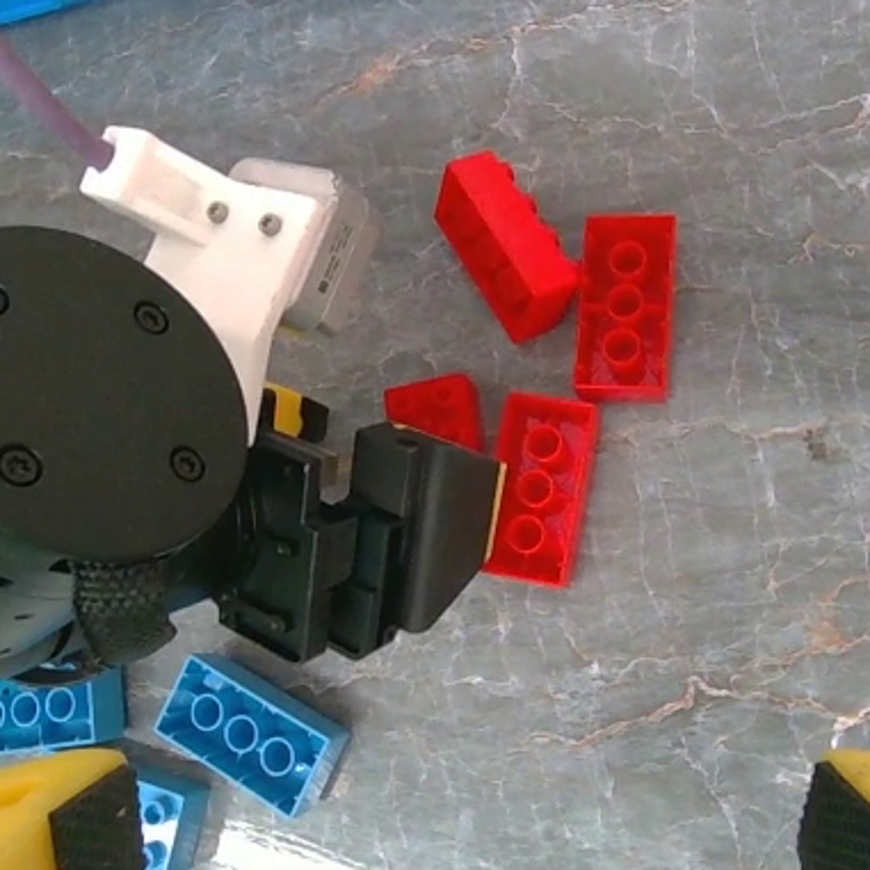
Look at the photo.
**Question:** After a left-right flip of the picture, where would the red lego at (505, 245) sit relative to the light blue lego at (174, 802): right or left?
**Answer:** left

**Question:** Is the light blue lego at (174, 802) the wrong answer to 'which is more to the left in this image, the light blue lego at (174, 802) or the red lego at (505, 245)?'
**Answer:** no

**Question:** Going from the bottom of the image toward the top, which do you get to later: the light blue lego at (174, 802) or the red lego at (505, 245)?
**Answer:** the red lego

